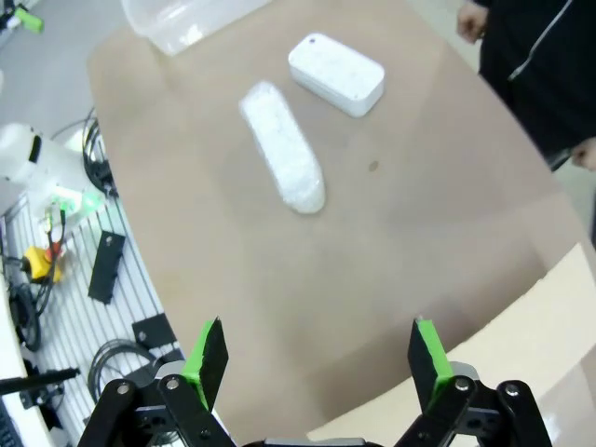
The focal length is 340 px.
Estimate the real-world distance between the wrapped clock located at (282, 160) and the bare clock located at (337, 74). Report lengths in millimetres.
Approximately 159 mm.

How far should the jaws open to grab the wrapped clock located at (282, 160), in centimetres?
5.3 cm

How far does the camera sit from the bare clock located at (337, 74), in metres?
It's roughly 0.425 m from the lens.

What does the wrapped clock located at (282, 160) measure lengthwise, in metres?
I'd say 0.183 m.

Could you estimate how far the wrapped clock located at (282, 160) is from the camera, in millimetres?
About 379 mm.

